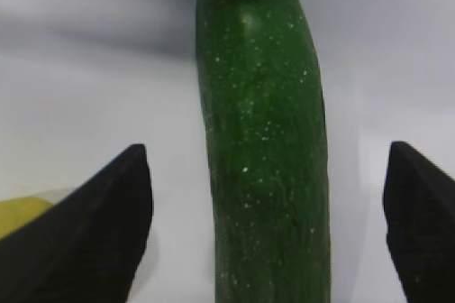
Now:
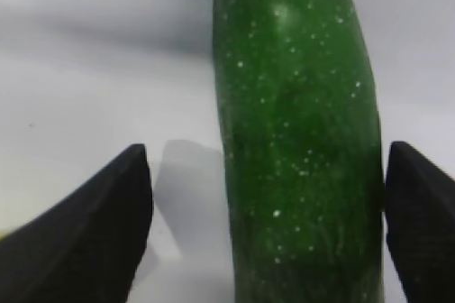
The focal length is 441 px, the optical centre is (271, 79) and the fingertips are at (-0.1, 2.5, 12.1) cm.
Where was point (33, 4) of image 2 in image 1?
[42, 14]
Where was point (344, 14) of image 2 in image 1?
[294, 21]
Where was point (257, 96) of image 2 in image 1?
[230, 83]
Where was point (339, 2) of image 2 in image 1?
[290, 12]
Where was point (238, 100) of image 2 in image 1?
[216, 87]
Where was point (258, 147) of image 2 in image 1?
[231, 121]
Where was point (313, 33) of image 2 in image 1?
[271, 35]
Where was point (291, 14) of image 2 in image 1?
[255, 22]
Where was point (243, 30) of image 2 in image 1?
[219, 34]
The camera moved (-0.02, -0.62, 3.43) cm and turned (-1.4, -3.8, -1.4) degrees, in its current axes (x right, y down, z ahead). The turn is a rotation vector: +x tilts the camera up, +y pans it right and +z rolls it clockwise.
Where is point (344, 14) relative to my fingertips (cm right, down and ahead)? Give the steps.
Same point in image 1: (294, 21)
Lens distortion: small
Without the rotation = (294, 21) rotated by (1.4, 3.8, 1.4) degrees = (325, 11)
Shift in x = 325 − 344 = -19 px
Pixels from centre = 325 − 271 = 54 px
Depth = (focal length × move right − pixels from centre × move ahead) / shift = (441 × (-0.02) − 54 × 3.43) / (-19) = (-8.82 − 185.22) / (-19) = -194.04 / (-19) = 10.2 cm
Right of the camera = (x − centre x) × depth / focal length = (344 − 271) × 10.2 / 441 = 1.7 cm
Down from the camera = (y − centre y) × depth / focal length = (14 − 79) × 10.2 / 441 = -1.5 cm
Offset = (right, down, depth) − fingertips = (1.7, -1.5, 10.2) − (-0.1, 2.5, 12.1) = (1.8, -4.0, -1.9) cm
Between the fingers? no
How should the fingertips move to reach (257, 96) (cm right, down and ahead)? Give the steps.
Same point in image 1: (230, 83)
Lens distortion: small
Without the rotation = (230, 83) rotated by (1.4, 3.8, 1.4) degrees = (259, 72)
Shift in y = 72 − 96 = -24 px
Pixels from centre = 72 − 79 = -7 px
Depth = (focal length × move down − pixels from centre × move ahead) / shift = (441 × (-0.62) − (-7) × 3.43) / (-24) = (-273.42 − (-24.01)) / (-24) = -249.41 / (-24) = 10.4 cm
Right of the camera = (x − centre x) × depth / focal length = (257 − 271) × 10.4 / 441 = -0.3 cm
Down from the camera = (y − centre y) × depth / focal length = (96 − 79) × 10.4 / 441 = 0.4 cm
Offset = (right, down, depth) − fingertips = (-0.3, 0.4, 10.4) − (-0.1, 2.5, 12.1) = (-0.2, -2.1, -1.7) cm
Between the fingers? no
